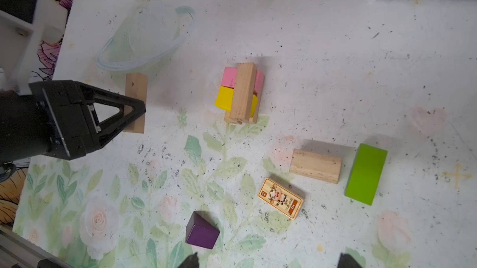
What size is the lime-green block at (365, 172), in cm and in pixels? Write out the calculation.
Real size ≈ 5.9 cm
Edge pixels: (357, 200), (373, 147)
Size in the image = √((373 - 357)² + (200 - 147)²) = 55 px
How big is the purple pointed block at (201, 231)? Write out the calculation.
Real size ≈ 4.8 cm
Edge pixels: (187, 225), (216, 239)
Size in the image = √((216 - 187)² + (239 - 225)²) = 32 px
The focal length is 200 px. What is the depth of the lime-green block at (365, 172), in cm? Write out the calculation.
Depth = focal length × real size / size in the image = 200 × 5.9 / 55 = 21.5 cm
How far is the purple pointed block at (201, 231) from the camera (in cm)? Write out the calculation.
Depth = focal length × real size / size in the image = 200 × 4.8 / 32 = 30.0 cm
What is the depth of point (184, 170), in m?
0.34
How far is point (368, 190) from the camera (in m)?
0.22
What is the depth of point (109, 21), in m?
0.47
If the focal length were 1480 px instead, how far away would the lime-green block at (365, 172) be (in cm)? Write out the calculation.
Depth = focal length × real size / size in the image = 1480 × 5.9 / 55 = 158.8 cm
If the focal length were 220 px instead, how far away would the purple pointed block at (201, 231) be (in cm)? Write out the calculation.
Depth = focal length × real size / size in the image = 220 × 4.8 / 32 = 33.0 cm
